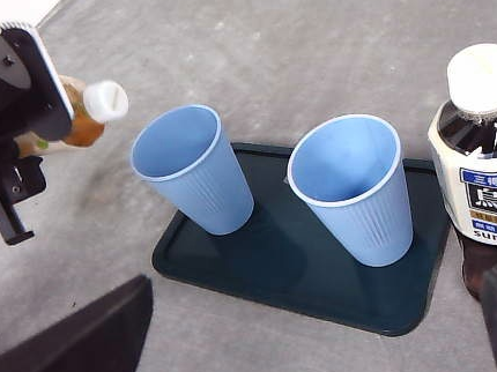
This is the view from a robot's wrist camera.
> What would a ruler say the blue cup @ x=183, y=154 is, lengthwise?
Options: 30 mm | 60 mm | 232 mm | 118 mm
118 mm
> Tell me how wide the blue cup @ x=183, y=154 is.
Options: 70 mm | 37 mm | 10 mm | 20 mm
70 mm
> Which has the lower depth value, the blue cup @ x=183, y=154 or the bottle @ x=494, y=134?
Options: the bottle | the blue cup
the bottle
